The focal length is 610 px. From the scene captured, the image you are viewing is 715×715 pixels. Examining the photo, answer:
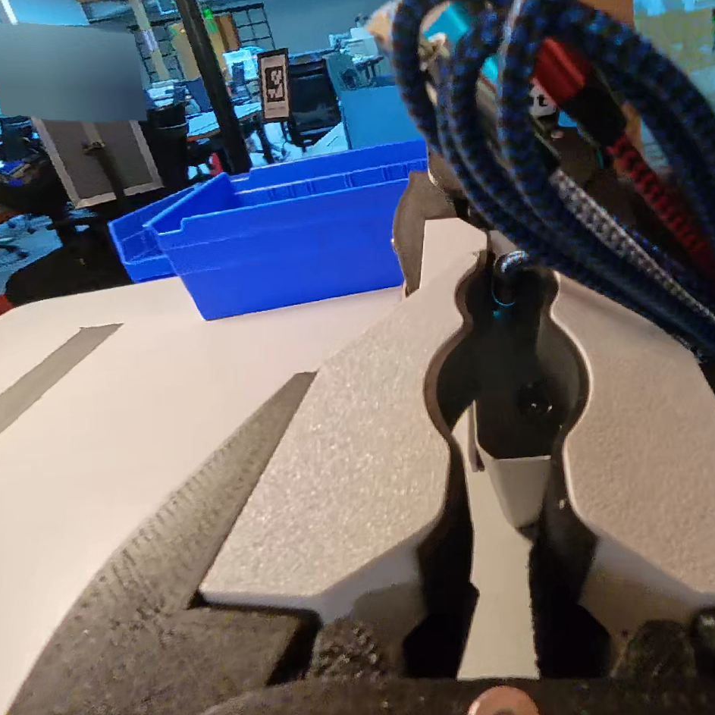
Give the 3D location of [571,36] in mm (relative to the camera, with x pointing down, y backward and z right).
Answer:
(-42, -72, 28)

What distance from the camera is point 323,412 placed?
9.2 cm

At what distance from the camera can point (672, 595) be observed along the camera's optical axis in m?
0.06

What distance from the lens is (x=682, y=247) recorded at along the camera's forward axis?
0.10 metres

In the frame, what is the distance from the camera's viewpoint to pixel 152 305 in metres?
0.72

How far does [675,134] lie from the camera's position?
0.254 feet

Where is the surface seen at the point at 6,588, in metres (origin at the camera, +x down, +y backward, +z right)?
(0.112, -0.368, -0.163)

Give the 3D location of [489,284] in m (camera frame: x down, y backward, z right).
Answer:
(-0.016, -0.128, 0.030)

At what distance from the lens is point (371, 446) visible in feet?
0.28

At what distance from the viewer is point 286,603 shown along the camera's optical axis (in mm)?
69

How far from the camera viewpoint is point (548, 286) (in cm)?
11.1

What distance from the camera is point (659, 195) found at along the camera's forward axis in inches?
3.66
